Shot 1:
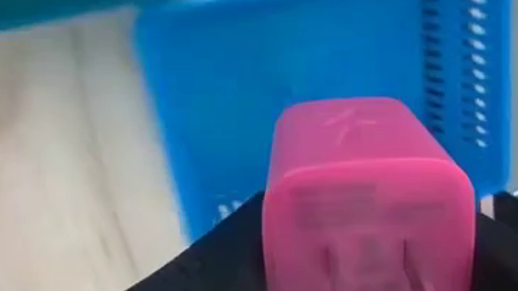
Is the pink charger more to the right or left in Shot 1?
right
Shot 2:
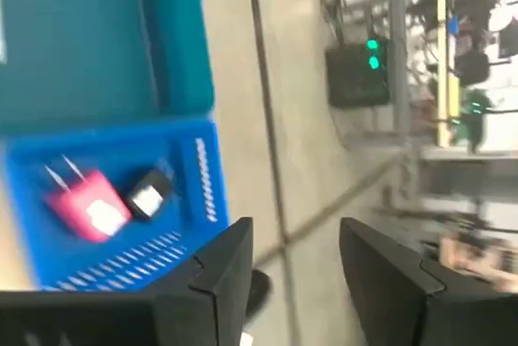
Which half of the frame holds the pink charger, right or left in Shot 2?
left
